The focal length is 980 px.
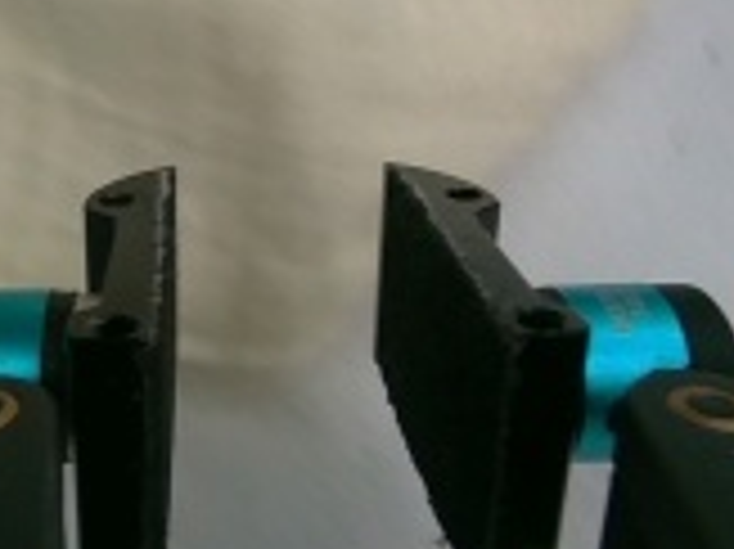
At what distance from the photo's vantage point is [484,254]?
8.7 centimetres

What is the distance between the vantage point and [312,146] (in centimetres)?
16.0

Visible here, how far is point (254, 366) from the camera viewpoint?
5.63 inches

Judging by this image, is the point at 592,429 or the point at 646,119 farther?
the point at 646,119

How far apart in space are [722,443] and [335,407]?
77 mm

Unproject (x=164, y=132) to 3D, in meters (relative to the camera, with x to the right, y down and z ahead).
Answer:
(-0.034, -0.023, 0.159)

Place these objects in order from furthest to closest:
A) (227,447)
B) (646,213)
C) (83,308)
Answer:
(646,213) → (227,447) → (83,308)

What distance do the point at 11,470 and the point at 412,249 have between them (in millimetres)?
48

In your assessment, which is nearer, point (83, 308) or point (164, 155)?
point (83, 308)

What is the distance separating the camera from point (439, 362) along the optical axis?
0.09 metres

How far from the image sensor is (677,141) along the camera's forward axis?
0.17m

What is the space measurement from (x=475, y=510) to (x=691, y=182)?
0.314 ft

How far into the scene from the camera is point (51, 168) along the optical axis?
0.15 meters

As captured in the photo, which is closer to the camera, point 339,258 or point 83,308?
point 83,308

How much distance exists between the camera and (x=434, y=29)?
0.17m

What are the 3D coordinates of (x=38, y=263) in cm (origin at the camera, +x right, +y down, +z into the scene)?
(-5.1, -0.2, 14.6)

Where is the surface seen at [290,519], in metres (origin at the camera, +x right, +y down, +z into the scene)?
(-0.011, 0.033, 0.134)

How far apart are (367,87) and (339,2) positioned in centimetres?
1.9

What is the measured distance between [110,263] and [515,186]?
0.301 ft

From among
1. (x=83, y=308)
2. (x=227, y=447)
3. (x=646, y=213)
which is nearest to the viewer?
(x=83, y=308)

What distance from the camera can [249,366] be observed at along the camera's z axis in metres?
0.14

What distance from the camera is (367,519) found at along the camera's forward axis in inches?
5.33

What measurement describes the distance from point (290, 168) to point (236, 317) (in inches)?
1.07
